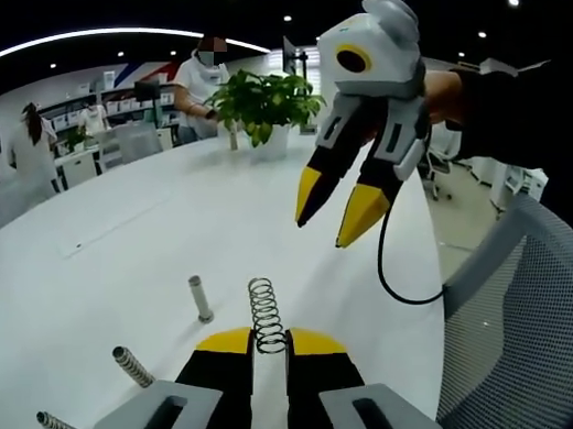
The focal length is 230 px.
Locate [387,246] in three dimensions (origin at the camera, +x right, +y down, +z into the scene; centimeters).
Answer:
(15.9, 5.0, 34.0)

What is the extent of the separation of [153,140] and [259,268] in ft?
7.823

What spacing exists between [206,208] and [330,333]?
1.152ft

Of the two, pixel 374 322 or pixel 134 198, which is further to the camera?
pixel 134 198

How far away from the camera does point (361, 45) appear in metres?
0.123

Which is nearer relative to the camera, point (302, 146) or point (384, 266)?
point (384, 266)

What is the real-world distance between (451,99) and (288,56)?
2.024m

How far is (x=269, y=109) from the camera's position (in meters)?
0.679

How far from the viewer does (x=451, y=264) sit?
1.473 meters

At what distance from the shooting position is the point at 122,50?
3.228 metres

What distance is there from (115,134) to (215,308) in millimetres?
2737

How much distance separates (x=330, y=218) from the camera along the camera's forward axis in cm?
42.2

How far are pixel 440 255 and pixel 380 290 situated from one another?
1.764m

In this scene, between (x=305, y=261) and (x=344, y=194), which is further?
(x=344, y=194)

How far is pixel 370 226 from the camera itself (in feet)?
0.513

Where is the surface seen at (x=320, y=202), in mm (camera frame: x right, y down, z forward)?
(28, -10, 193)

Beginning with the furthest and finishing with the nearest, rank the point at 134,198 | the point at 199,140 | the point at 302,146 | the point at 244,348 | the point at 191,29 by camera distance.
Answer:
1. the point at 191,29
2. the point at 199,140
3. the point at 302,146
4. the point at 134,198
5. the point at 244,348

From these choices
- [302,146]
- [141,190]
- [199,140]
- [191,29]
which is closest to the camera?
[141,190]

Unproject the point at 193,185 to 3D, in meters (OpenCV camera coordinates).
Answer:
(-0.249, -0.080, 0.587)

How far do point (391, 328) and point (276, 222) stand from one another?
10.22 inches

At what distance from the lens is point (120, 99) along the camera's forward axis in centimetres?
371.3

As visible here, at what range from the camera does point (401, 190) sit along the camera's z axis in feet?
1.823

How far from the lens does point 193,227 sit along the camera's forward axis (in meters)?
0.393
